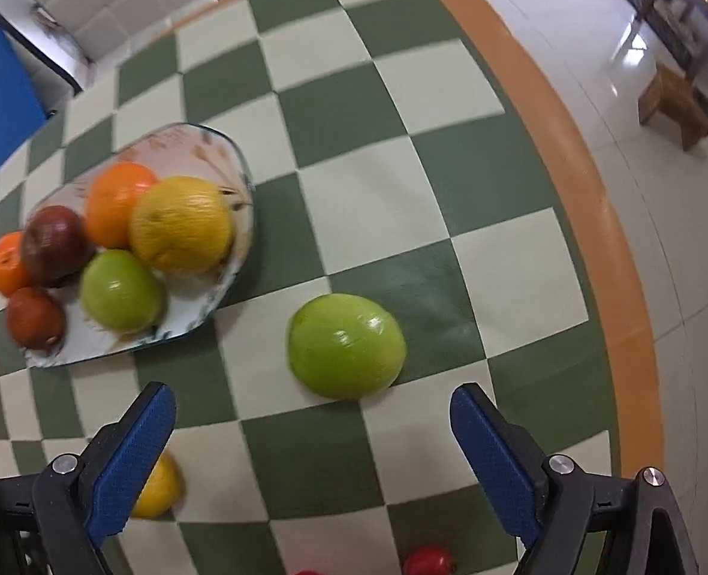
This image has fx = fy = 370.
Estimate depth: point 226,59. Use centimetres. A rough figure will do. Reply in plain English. In camera coordinates, point 226,59 has a depth of 26cm.
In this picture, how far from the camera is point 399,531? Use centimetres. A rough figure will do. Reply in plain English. In this image, the depth of point 399,531 is roughly 20cm.
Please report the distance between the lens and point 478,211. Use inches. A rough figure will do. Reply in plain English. Looking through the camera, point 478,211 is about 9in away.
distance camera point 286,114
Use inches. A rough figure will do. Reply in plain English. Point 286,114 lies at roughly 10in from the camera.
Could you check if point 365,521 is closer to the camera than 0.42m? yep
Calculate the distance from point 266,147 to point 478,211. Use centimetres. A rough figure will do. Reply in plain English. Between point 266,147 and point 478,211, the distance is 15cm.
